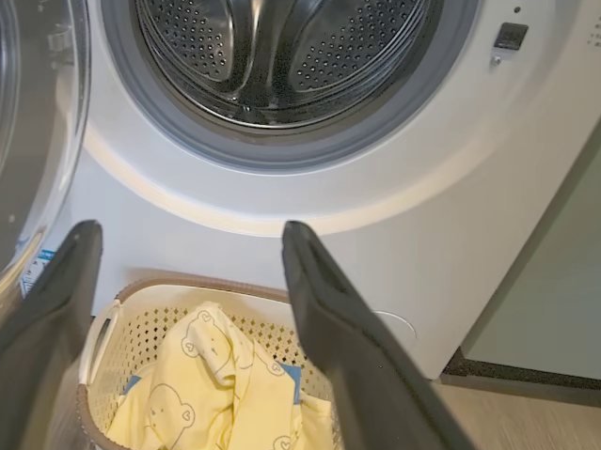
Range to point (141, 426)?
Approximately 51.3 centimetres.
What's the depth of point (576, 185) in this frame?
Approximately 51.1 centimetres.
Estimate depth: point (407, 126).
Approximately 48.6 centimetres.
